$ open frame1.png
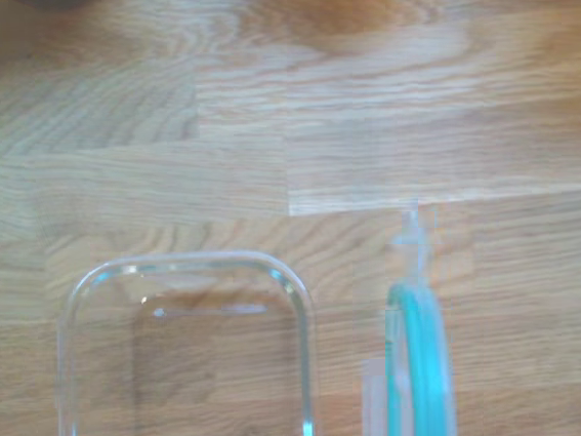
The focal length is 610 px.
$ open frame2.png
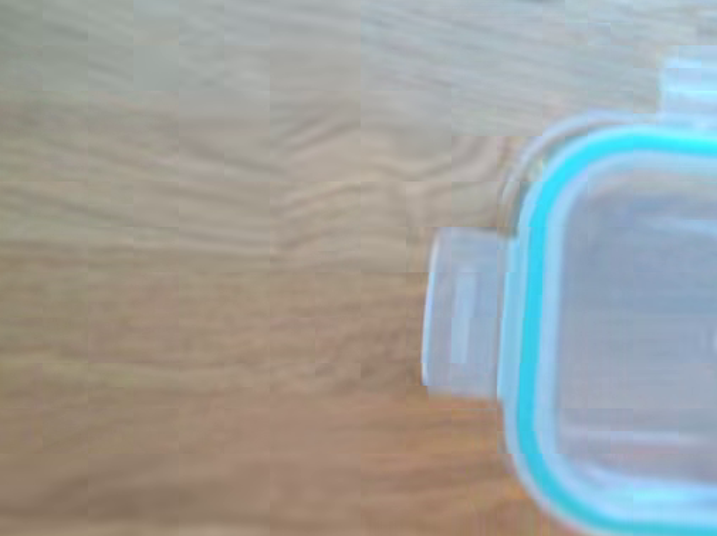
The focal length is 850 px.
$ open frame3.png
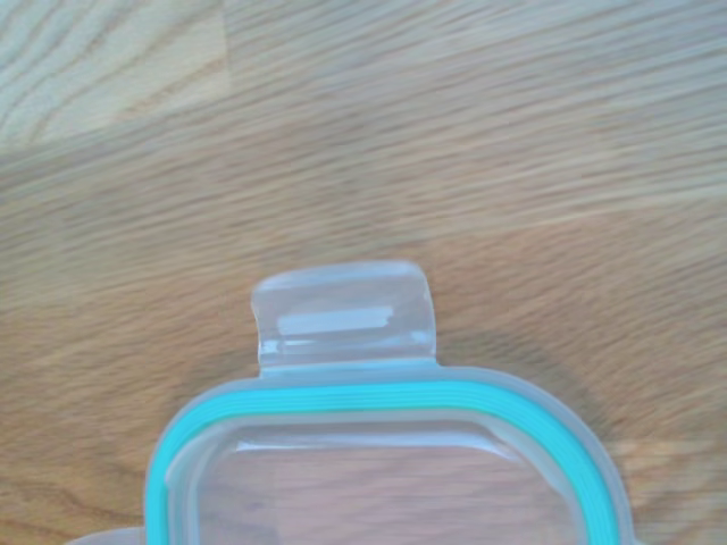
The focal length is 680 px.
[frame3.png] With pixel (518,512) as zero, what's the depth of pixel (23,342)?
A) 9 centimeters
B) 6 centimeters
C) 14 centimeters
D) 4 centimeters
B)
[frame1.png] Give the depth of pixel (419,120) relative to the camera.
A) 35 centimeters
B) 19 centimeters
A)
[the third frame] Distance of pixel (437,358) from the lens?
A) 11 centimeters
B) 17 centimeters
B)
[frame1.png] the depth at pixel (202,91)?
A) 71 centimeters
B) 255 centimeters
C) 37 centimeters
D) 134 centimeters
C)
